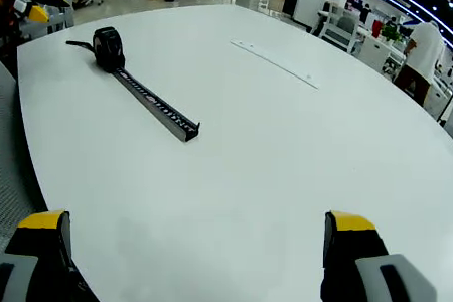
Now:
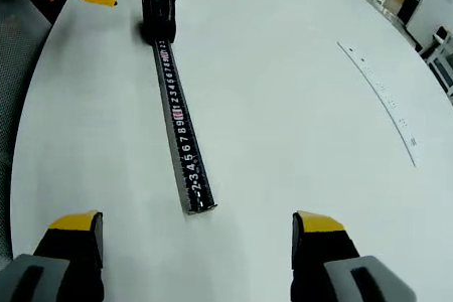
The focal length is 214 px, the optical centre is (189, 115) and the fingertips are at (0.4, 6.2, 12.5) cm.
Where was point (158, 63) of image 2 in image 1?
[123, 81]
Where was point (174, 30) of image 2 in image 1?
[123, 61]
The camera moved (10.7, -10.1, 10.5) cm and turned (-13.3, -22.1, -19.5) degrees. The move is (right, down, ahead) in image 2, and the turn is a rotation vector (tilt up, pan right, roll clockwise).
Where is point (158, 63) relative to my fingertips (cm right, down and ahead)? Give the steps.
In image 1: (123, 81)
Lens distortion: small
Corrected for the turn = (123, 81) rotated by (13.3, 22.1, 19.5) degrees = (229, 22)
Parallax in x = 229 − 158 = 71 px
Pixels from centre = 229 − 189 = 40 px
Depth = (focal length × move right − pixels from centre × move ahead) ÷ parallax = (214 × 10.7 − 40 × 10.5) ÷ 71 = (2289.8 − 420) ÷ 71 = 1869.8 ÷ 71 = 26.3 cm
Right of the camera ≈ -4.0 cm
Down from the camera ≈ -6.5 cm
Offset = (right, down, depth) − fingertips = (-4.0, -6.5, 26.3) − (0.4, 6.2, 12.5) = (-4.4, -12.7, 13.8) cm
Between the fingers? no
